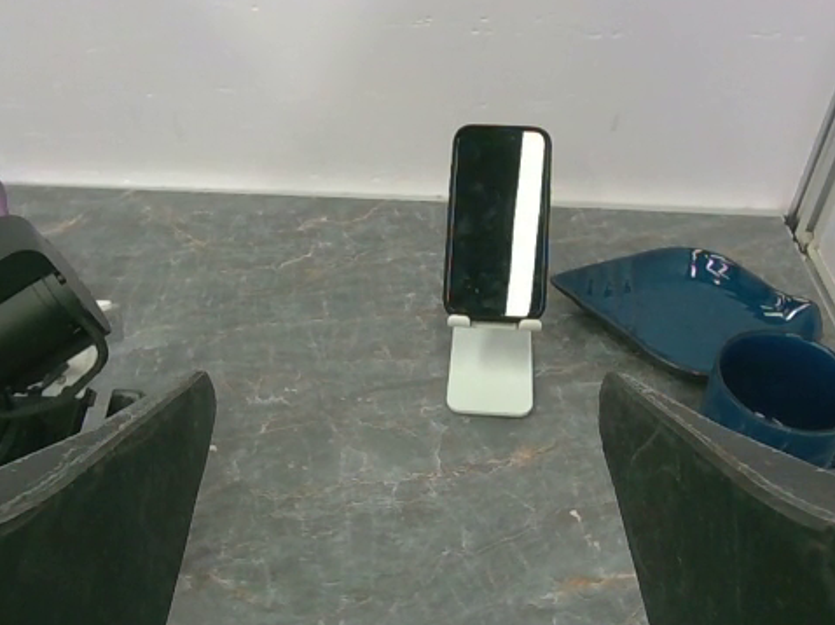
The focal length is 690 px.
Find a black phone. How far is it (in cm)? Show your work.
Pixel: (495, 274)
Edges: (493, 320), (501, 127)
Span in pixels = √((501 - 493)² + (320 - 127)²) = 193 px
Actual span ≈ 14.7 cm
Depth = focal length × actual span / span in pixels = 690 × 14.7 / 193 = 52.6 cm
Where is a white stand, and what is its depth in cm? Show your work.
Pixel: (491, 353)
Edges: (449, 364), (531, 368)
Span in pixels = √((531 - 449)² + (368 - 364)²) = 82 px
Actual span ≈ 6.6 cm
Depth = focal length × actual span / span in pixels = 690 × 6.6 / 82 = 55.5 cm
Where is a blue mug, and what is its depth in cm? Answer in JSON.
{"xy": [783, 391], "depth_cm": 47.7}
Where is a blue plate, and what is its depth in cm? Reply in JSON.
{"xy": [682, 301], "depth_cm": 59.0}
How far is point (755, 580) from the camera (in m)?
0.082
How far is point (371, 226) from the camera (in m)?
0.726
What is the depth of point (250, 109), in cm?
75.5
